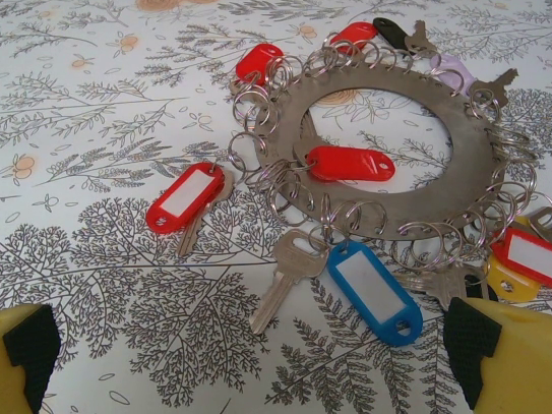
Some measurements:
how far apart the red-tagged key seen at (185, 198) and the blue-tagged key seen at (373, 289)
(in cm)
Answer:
roughly 9.9 centimeters
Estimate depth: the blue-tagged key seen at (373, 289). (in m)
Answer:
I'd say 0.172 meters.
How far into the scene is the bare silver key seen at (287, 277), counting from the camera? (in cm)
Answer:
The depth is 17.8 centimeters.
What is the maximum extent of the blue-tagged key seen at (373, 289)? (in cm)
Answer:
It's about 5.0 centimeters long.
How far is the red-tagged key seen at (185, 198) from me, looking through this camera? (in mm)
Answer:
Depth: 204 millimeters.
